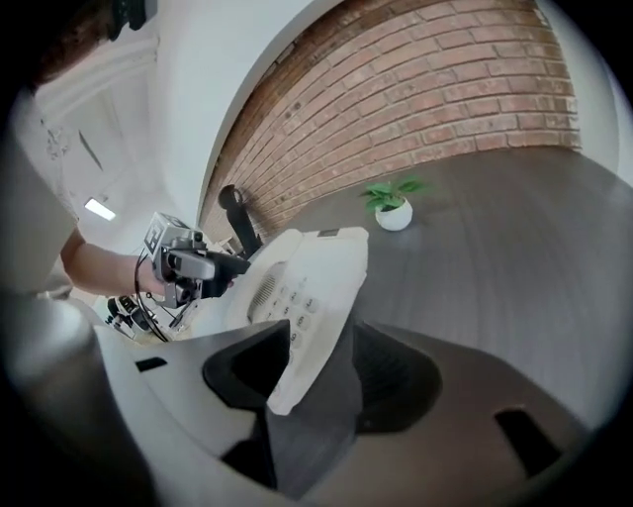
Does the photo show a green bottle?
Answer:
no
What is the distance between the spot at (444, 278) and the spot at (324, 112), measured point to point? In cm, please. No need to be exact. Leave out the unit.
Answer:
70
